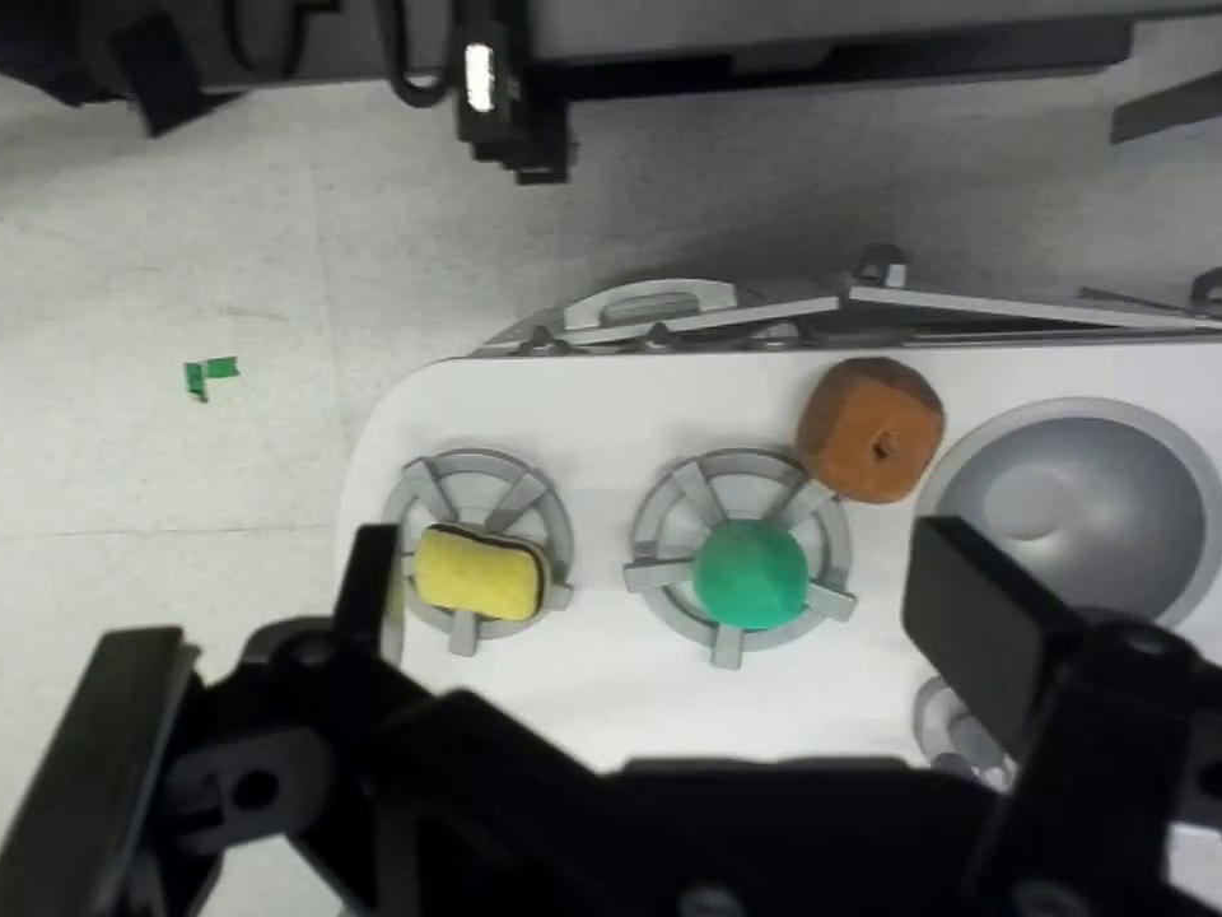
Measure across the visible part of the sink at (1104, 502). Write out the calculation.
Physical size ≈ 15.6 cm
Edge pixels: (977, 429), (1219, 569)
Size in the image = √((1219 − 977)² + (569 − 429)²) = 280 px
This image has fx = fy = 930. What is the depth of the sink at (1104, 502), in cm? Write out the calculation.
Depth = focal length × physical size / size in the image = 930 × 15.6 / 280 = 51.8 cm
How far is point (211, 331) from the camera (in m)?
1.21
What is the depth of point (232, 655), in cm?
131.4
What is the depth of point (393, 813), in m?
0.10
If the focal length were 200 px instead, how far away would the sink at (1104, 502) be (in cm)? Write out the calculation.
Depth = focal length × physical size / size in the image = 200 × 15.6 / 280 = 11.1 cm
